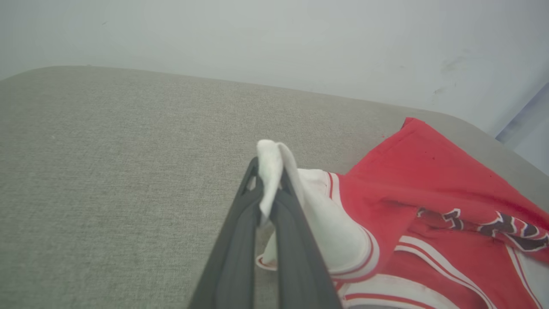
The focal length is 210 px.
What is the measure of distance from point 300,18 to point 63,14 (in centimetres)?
57.3

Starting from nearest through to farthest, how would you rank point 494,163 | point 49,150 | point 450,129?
point 49,150
point 494,163
point 450,129

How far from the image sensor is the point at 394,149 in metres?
0.271

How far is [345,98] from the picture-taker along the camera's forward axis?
0.479 m

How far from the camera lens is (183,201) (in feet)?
0.617

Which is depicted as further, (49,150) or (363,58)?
(363,58)

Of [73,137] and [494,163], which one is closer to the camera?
[73,137]

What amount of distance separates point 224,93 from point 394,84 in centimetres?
60.1

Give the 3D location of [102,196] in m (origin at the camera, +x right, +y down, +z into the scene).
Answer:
(-0.146, 0.042, 0.176)

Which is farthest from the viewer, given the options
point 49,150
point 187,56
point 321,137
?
point 187,56

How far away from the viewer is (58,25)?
47.4 centimetres

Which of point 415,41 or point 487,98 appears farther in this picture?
point 487,98

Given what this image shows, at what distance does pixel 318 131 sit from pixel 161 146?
0.215m

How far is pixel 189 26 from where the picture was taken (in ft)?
1.700

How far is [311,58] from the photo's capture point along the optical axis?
24.00 inches

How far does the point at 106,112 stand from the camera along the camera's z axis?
26.4cm

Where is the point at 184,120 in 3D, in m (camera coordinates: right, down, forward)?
(-0.118, -0.037, 0.280)

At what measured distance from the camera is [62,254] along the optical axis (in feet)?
0.461

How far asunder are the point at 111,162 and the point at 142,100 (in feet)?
0.434

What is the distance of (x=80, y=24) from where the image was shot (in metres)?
0.480

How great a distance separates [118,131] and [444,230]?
37.6cm

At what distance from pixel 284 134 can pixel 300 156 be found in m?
0.046

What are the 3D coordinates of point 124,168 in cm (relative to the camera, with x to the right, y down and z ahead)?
(-14.4, 2.0, 20.1)
